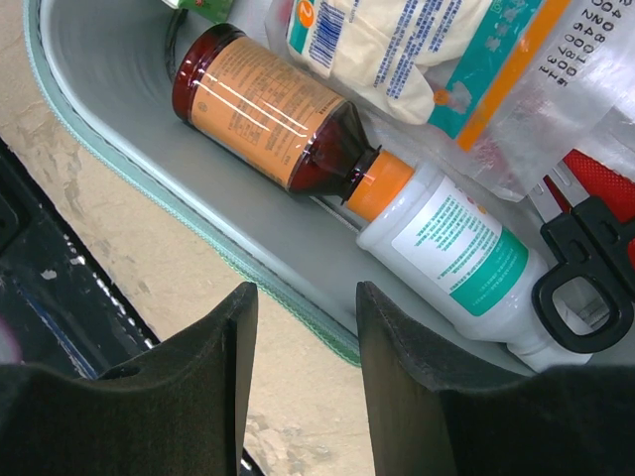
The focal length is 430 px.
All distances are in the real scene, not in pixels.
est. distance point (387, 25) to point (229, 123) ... 7 cm
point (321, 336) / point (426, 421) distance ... 10 cm
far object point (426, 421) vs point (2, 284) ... point (2, 284)
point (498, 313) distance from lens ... 16 cm
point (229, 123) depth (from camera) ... 17 cm
